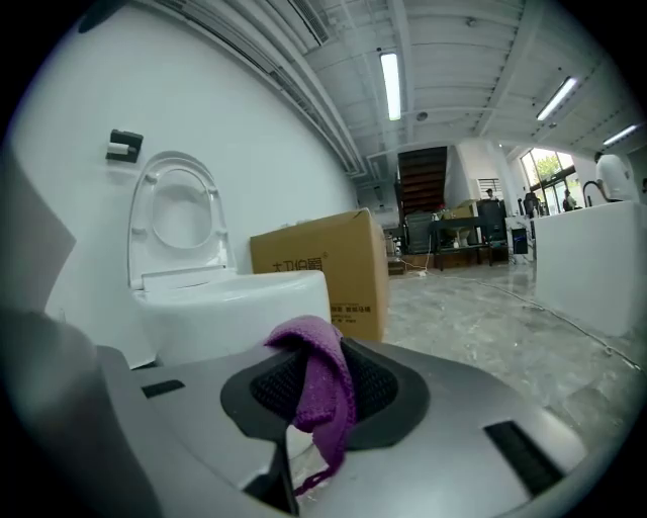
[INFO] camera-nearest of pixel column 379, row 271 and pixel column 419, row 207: pixel column 379, row 271
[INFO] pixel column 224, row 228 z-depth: 0.56 meters
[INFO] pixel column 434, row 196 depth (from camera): 3.76 meters
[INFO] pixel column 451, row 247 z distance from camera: 2.34 meters
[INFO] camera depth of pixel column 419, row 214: 2.85 meters
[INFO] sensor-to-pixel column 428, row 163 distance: 3.08 meters
